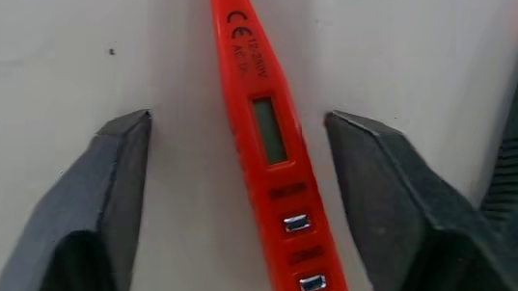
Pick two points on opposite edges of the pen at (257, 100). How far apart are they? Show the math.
True span ≈ 1.6 cm
Edge pixels: (227, 108), (288, 93)
Apparent span = √((288 − 227)² + (108 − 93)²) = 63 px
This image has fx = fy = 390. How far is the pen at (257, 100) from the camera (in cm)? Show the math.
Distance = focal length × true span / apparent span = 390 × 1.6 / 63 = 9.9 cm
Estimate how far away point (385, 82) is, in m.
0.113
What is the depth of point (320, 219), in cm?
9.4
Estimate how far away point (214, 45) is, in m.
0.107
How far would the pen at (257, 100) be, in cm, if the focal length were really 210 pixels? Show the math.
Distance = focal length × true span / apparent span = 210 × 1.6 / 63 = 5.3 cm
